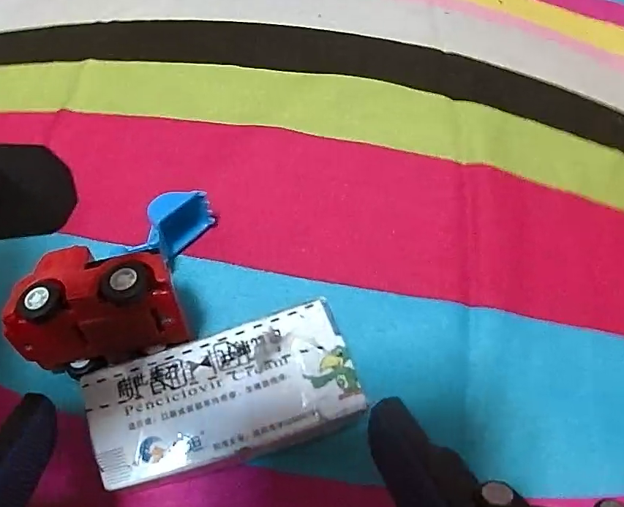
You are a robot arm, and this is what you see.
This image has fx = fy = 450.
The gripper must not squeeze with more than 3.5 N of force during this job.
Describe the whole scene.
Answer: A red toy vehicle with a blue scoop lies tipped on its side next to a white box printed with "Penciclovir Cream". Both rest on a fabric with wide stripes in pink, blue, green, black and other colours. Dark gripper parts show at the left and bottom edges of the view.
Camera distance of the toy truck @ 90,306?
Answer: 10.8 cm
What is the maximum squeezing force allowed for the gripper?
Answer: 3.5 N
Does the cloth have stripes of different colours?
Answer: Yes, the cloth has stripes of several colours.
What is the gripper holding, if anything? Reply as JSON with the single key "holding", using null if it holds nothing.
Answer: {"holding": null}
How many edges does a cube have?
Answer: 12 edges
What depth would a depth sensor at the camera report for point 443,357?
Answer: 14.2 cm
